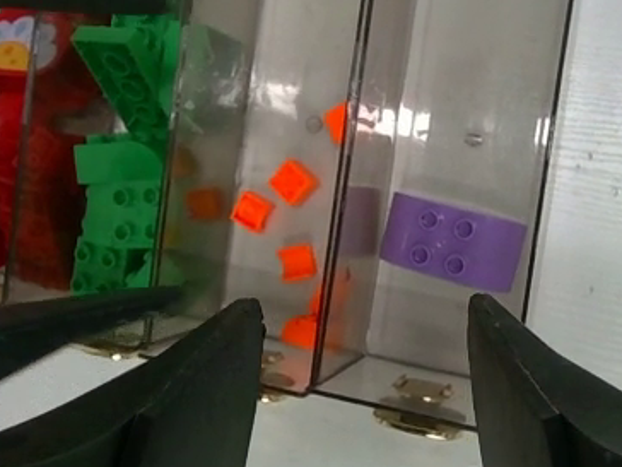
To swap the purple brick @ x=462, y=245 and the small orange brick @ x=294, y=183, which way should someone at the camera slide the purple brick @ x=462, y=245, right or left?
Options: left | right
Answer:
left
From the camera's view, which side of the small orange brick @ x=294, y=183 should I push, left or right, to slide it toward the purple brick @ x=462, y=245?
Options: left | right
Answer:
left
